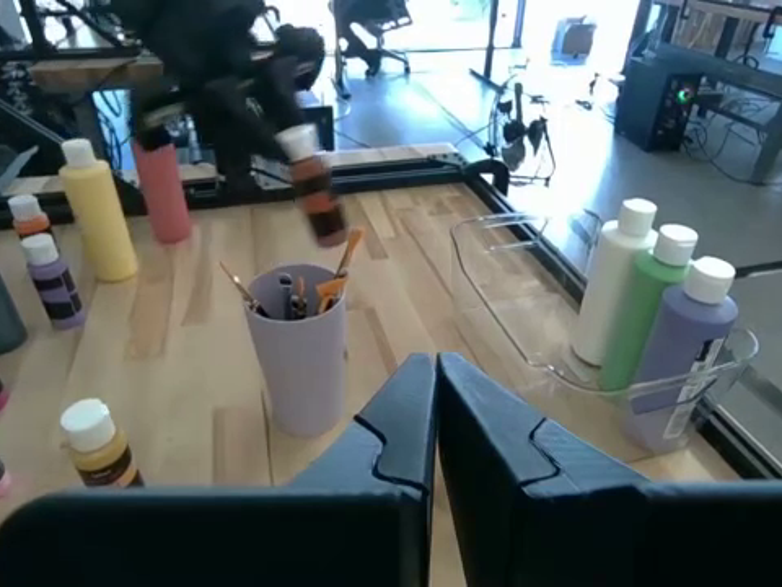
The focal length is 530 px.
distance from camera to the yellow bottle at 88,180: 22.0 inches
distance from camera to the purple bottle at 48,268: 20.1 inches
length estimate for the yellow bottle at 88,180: 6.5 inches
